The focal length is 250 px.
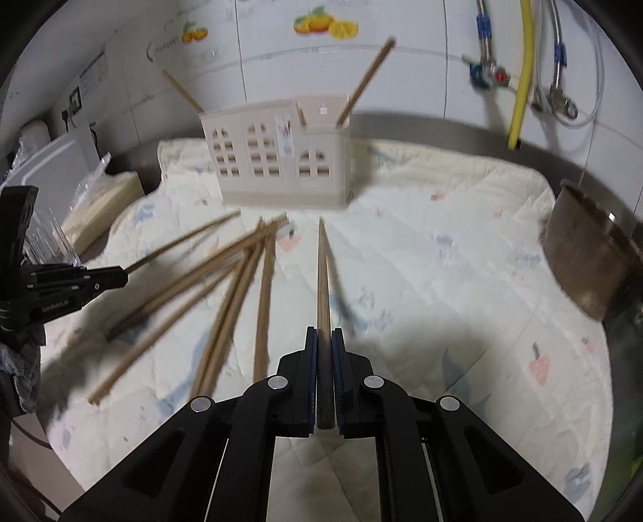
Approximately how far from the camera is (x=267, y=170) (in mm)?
284

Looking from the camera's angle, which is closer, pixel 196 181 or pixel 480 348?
pixel 480 348

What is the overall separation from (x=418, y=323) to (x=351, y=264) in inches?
3.34

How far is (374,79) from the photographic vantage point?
28.3cm

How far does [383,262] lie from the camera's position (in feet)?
0.76

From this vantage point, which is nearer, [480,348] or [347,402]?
[347,402]

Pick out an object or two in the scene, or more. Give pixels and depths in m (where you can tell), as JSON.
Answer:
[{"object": "metal pot", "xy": [591, 257]}, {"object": "holder", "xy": [277, 160], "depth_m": 0.271}]

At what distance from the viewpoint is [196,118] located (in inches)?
14.77

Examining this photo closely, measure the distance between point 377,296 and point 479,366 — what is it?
10.2 cm

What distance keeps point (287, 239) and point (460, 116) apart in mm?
330

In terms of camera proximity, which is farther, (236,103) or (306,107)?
(236,103)

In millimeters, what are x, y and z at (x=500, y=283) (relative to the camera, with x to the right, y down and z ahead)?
(180, 10, 199)

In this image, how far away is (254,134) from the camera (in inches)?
9.86

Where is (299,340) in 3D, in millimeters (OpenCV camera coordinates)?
(-16, 50, 178)

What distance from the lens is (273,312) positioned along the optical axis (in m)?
0.20

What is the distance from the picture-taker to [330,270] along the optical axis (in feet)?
0.75

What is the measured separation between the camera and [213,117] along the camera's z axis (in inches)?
9.65

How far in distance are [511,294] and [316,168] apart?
0.828 feet
